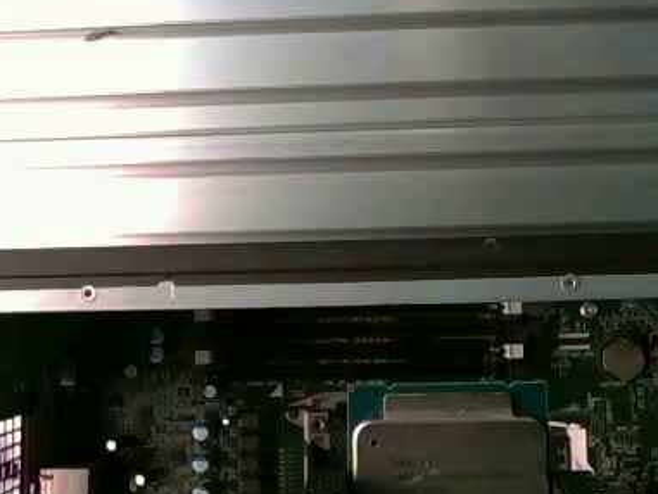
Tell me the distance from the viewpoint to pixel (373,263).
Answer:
Maybe 19.5 centimeters.
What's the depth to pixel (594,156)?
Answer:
It's about 35.8 centimeters away.
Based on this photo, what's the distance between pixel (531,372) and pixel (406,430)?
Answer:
Approximately 20.6 centimeters.
